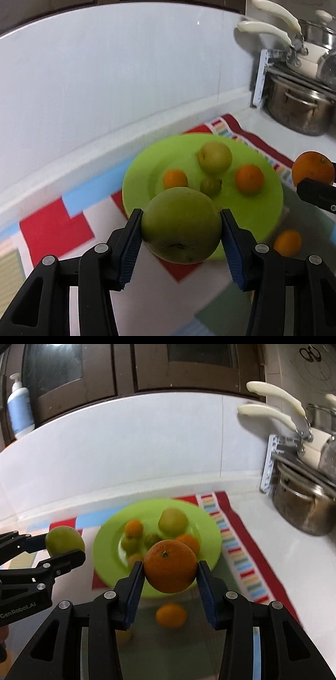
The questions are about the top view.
Before I pick it up, is the large green apple at pixel column 182, row 225 wider than 0.03 m? Write 1 for yes and 0 for no. Answer: 1
The green plate at pixel column 141, row 177 — depth? Answer: 0.257 m
